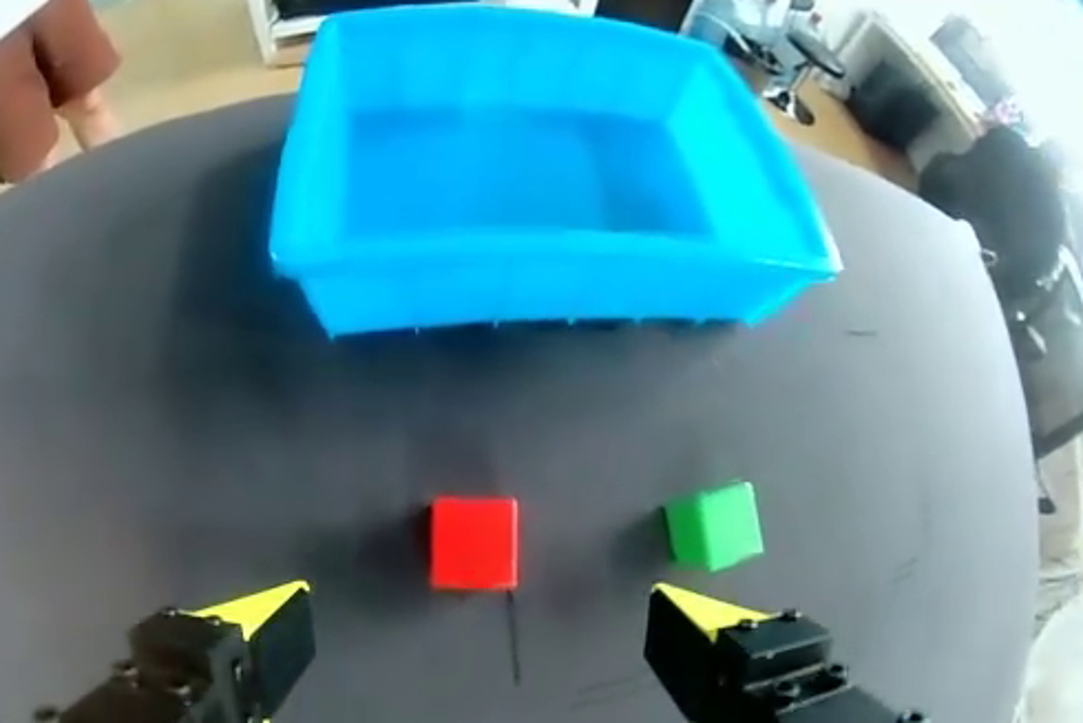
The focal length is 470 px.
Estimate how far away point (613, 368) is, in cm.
20.5
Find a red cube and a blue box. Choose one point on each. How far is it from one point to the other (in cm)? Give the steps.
Red cube: pixel (476, 540), depth ≈ 15.5 cm
Blue box: pixel (345, 281), depth ≈ 15.0 cm
Gap across the image ≈ 9.9 cm
Depth gap = 15.5 - 15.0 = 0.5 cm
Total distance = √(gap across the image² + depth gap²) = √(9.9² + 0.5²) = 9.9 cm
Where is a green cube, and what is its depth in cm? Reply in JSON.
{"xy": [717, 527], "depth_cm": 16.2}
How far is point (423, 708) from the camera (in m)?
0.165
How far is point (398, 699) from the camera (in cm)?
16.5
